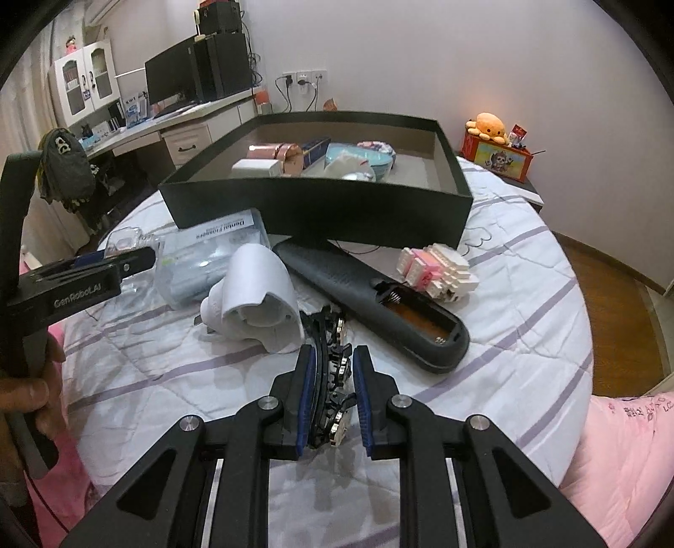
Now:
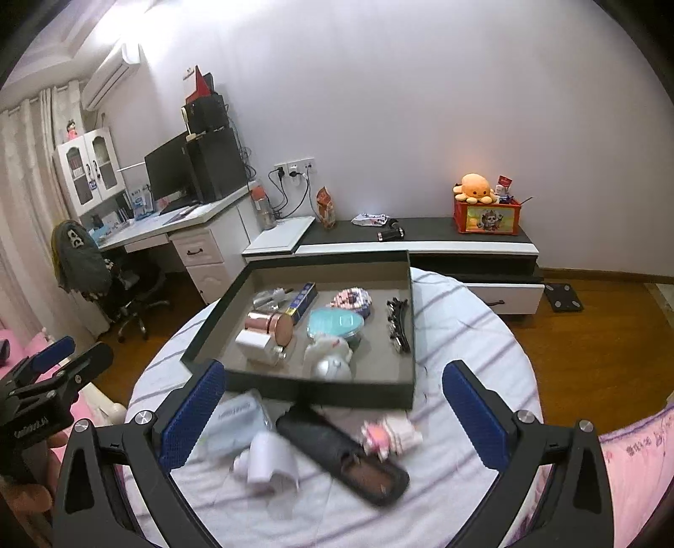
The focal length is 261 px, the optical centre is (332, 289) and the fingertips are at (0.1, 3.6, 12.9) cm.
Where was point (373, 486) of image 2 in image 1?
[424, 332]
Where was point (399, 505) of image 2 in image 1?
[457, 374]
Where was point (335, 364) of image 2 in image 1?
[367, 176]
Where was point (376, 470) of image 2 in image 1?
[422, 318]
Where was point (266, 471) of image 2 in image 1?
[255, 292]
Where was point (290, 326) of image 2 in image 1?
[300, 164]
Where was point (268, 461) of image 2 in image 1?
[259, 279]
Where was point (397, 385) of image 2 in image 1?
[451, 195]
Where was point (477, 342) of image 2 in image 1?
[514, 213]
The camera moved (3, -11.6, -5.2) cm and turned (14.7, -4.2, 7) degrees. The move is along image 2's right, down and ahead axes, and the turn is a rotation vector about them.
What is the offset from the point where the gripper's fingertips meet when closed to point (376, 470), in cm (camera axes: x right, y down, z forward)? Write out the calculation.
In image 1: (422, 318)
Lens distortion: too large to triangulate
Depth ≈ 18.4 cm
Right of the camera ≈ 3.8 cm
Down from the camera ≈ 15.7 cm
From the fingertips = (right, down, depth) − fingertips = (3.8, 15.7, 18.4) − (0.1, 3.6, 12.9) = (3.7, 12.1, 5.5) cm
If I closed now, would that point be between the fingertips? no
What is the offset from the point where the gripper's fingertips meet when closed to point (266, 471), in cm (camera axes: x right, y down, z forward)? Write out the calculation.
In image 1: (255, 292)
Lens distortion: too large to triangulate
Depth ≈ 17.5 cm
Right of the camera ≈ -5.5 cm
Down from the camera ≈ 15.3 cm
From the fingertips = (right, down, depth) − fingertips = (-5.5, 15.3, 17.5) − (0.1, 3.6, 12.9) = (-5.6, 11.7, 4.6) cm
If I closed now, would that point be between the fingertips? no
